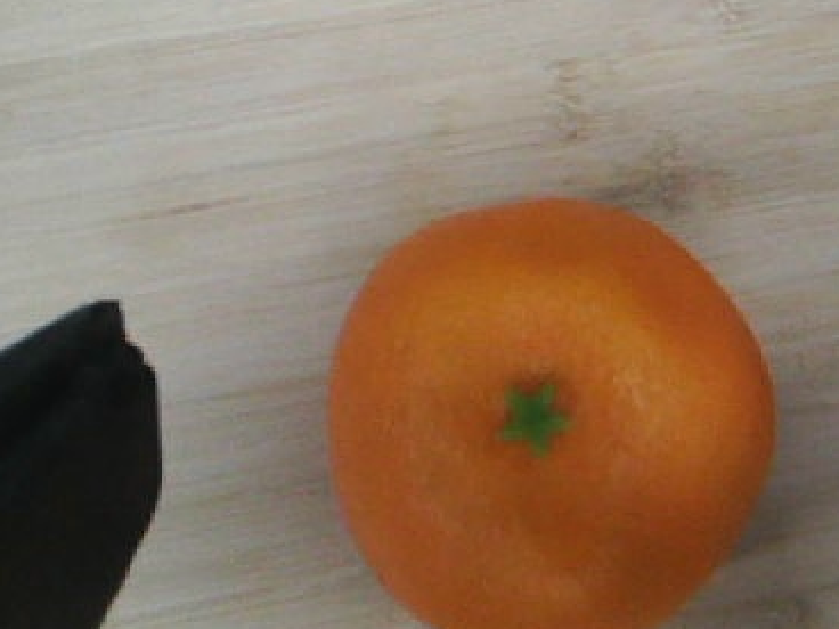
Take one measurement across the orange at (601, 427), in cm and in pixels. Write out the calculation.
Actual size ≈ 7.1 cm
Endpoints: (329, 427), (771, 427)
Size in the image = 771 − 329 = 442 px
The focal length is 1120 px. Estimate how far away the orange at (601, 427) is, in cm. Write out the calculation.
Depth = focal length × actual size / size in the image = 1120 × 7.1 / 442 = 18.0 cm
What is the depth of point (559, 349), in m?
0.169
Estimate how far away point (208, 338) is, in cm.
22.4
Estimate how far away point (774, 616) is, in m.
0.213
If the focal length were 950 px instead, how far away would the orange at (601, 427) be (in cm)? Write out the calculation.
Depth = focal length × actual size / size in the image = 950 × 7.1 / 442 = 15.3 cm
